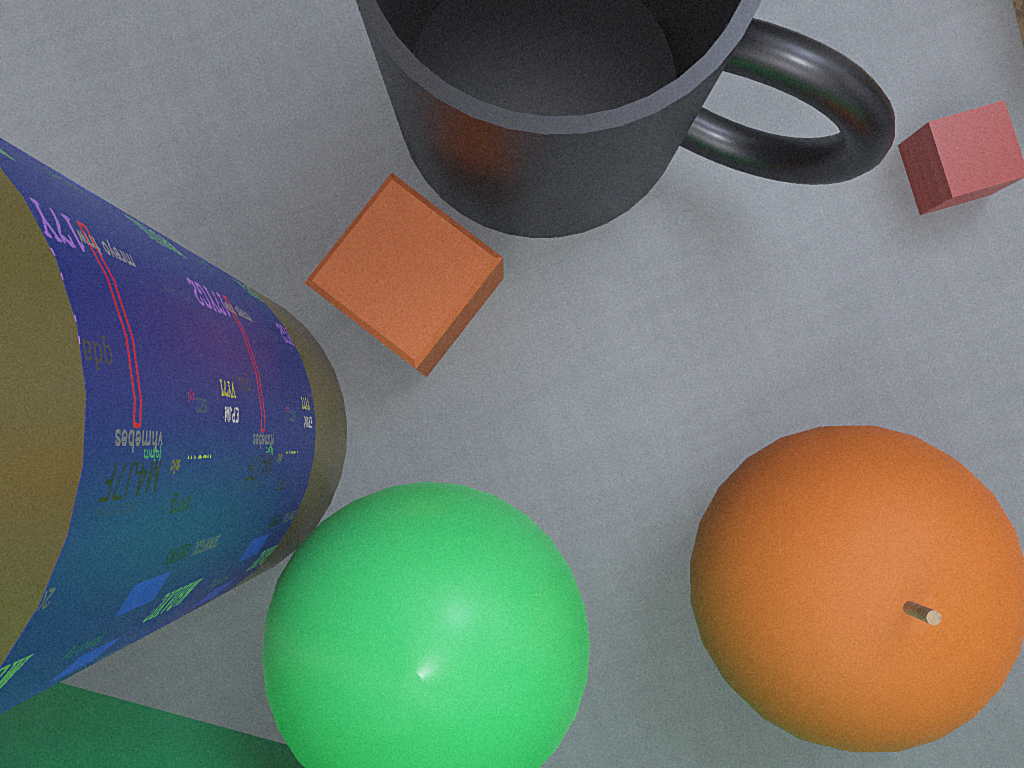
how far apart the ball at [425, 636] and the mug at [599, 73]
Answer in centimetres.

Approximately 14.3 cm.

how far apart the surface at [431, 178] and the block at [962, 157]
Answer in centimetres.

Approximately 12.2 cm.

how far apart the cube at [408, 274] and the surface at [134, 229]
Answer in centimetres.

Approximately 8.6 cm.

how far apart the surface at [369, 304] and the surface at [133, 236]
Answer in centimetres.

Approximately 8.7 cm.

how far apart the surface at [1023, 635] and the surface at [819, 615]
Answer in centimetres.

Approximately 4.3 cm.

